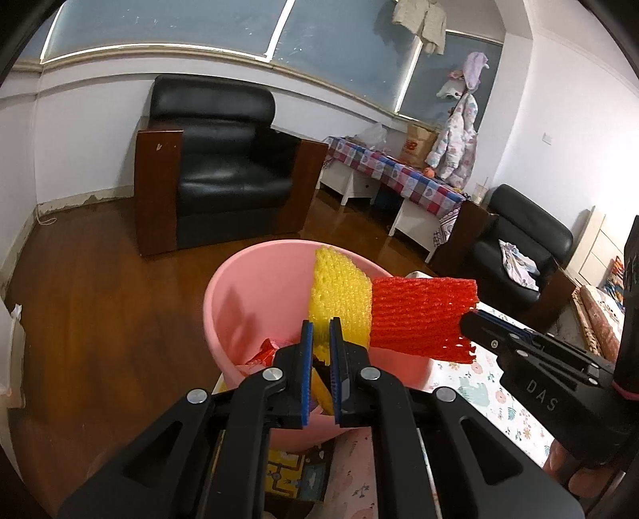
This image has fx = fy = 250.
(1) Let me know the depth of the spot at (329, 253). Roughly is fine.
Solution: 17 centimetres
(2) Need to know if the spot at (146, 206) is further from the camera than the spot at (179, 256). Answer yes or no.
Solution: no
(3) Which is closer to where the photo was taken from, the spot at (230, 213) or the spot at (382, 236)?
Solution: the spot at (230, 213)
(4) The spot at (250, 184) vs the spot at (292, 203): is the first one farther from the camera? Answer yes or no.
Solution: no
